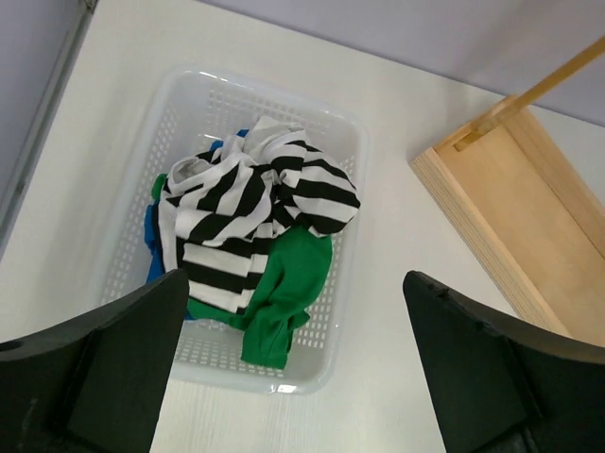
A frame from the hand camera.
> Depth to the spot at 344,180, please.
I'd say 16.7 inches.
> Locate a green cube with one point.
I can't spot any green cube.
> Tell me how far into the scene the white basket at 124,222 sits, measured from the camera.
It's roughly 15.3 inches from the lens.
